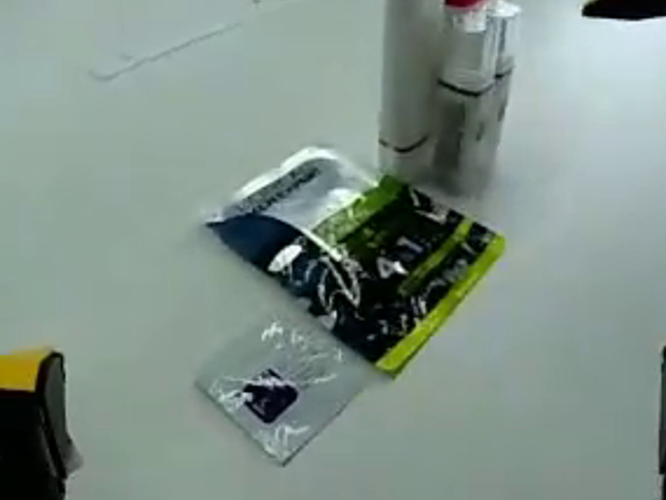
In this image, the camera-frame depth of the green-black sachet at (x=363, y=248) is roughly 296 mm.
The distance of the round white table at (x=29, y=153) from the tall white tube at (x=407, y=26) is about 332 mm.
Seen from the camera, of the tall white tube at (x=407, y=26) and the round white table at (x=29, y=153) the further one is the round white table.
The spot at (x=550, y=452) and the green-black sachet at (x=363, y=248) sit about 157 mm from each other.
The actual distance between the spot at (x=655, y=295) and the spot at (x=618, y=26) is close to 476 mm.
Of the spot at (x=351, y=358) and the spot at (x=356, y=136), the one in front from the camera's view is the spot at (x=351, y=358).
